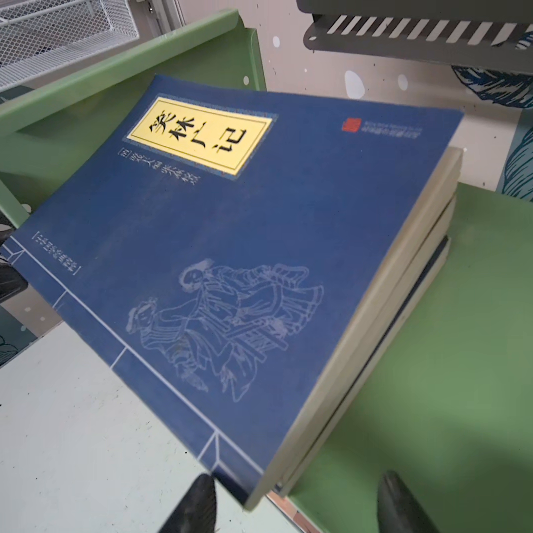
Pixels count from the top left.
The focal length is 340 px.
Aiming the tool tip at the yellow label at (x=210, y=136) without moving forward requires 0.040 metres left and 0.078 metres up.
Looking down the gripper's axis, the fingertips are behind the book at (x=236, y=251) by 0.061 metres.
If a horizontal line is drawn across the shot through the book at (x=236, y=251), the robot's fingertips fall below it.
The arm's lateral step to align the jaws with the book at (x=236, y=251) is 0.021 metres left.
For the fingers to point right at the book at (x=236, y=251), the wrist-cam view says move up.
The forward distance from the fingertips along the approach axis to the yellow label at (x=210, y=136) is 0.120 metres.
